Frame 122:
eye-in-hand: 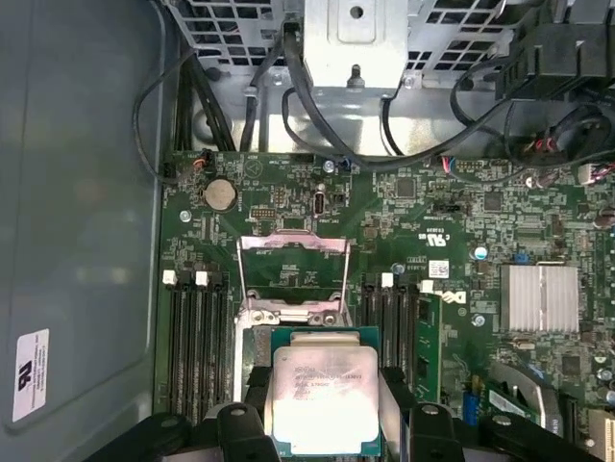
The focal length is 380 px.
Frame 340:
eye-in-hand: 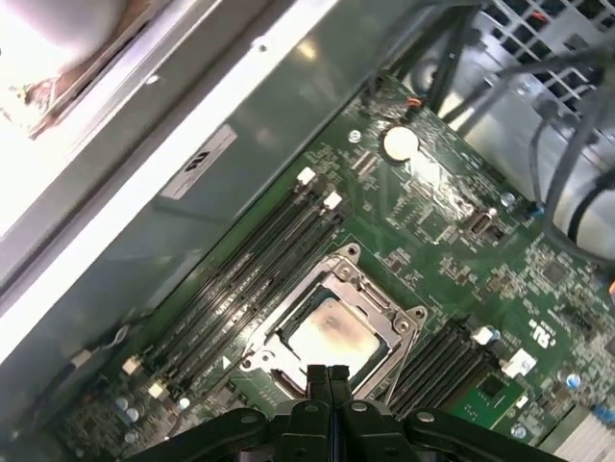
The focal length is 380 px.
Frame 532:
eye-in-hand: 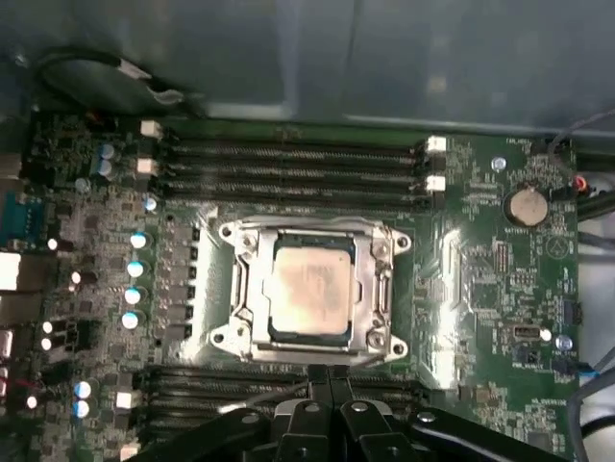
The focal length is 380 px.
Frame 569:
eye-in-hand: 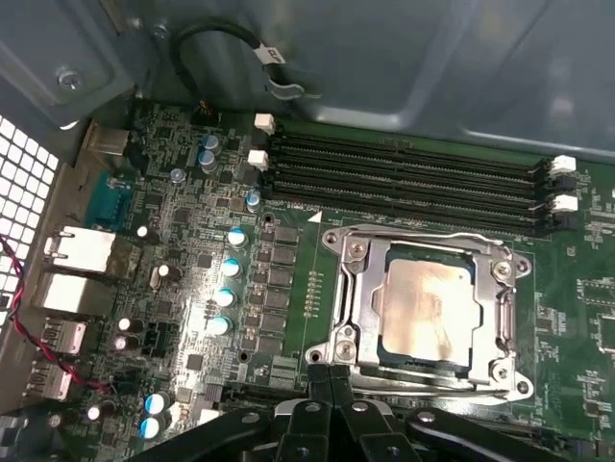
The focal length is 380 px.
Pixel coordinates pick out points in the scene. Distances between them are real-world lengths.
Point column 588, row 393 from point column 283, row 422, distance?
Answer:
Approximately 14.7cm.
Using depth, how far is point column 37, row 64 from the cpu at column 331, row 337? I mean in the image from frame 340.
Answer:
Approximately 24.8cm.
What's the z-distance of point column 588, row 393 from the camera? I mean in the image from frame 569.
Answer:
Approximately 17.0cm.
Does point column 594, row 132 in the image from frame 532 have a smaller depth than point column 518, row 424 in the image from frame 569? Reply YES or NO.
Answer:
NO.
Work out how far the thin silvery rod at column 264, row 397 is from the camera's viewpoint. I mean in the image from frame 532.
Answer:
Approximately 18.9cm.
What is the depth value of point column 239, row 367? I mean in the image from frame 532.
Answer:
Approximately 19.7cm.
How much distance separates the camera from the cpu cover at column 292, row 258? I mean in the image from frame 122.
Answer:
Approximately 25.1cm.
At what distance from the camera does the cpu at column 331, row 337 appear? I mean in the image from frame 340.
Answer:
Approximately 22.3cm.
